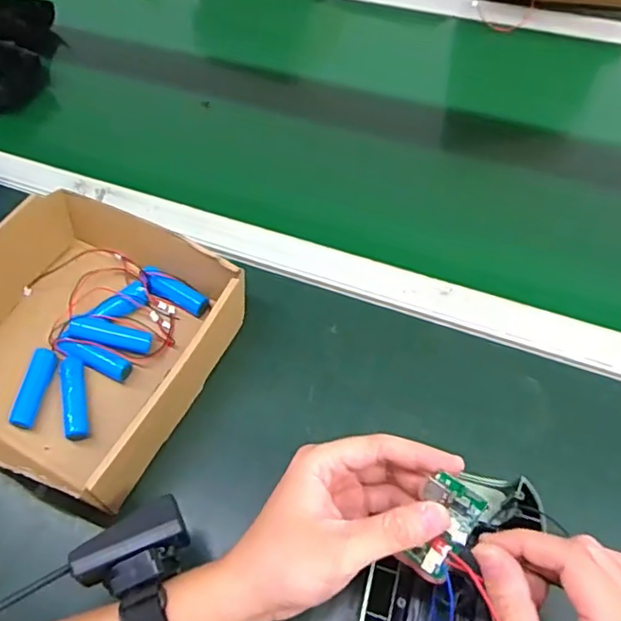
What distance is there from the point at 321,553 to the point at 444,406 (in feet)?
0.62

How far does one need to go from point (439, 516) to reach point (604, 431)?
0.20m

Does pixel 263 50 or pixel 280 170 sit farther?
pixel 280 170

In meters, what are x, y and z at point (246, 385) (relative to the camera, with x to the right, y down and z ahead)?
(-0.052, 0.061, 0.460)

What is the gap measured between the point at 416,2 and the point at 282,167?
453 mm

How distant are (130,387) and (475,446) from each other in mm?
275

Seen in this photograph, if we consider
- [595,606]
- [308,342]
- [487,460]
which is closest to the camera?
[595,606]

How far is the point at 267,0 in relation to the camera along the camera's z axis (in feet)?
3.24

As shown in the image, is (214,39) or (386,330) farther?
(214,39)

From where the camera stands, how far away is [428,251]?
48.63 inches

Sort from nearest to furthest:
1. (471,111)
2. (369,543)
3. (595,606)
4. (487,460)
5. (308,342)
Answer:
(595,606) < (369,543) < (487,460) < (308,342) < (471,111)

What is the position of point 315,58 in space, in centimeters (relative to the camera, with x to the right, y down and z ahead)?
(0.6, -44.7, 104.4)

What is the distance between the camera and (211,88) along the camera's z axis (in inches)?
40.50

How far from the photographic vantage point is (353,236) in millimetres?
1227

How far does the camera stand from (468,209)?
118.7 cm

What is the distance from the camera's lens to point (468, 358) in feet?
1.55

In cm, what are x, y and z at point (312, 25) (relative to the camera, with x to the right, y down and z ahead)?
(0.2, -48.6, 100.5)

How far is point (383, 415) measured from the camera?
0.45 m

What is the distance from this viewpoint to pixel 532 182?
113.0cm

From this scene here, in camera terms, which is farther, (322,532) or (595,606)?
(322,532)

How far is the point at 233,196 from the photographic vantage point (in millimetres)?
1154

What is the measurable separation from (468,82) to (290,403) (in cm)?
66.5

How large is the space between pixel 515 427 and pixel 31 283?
43.3cm
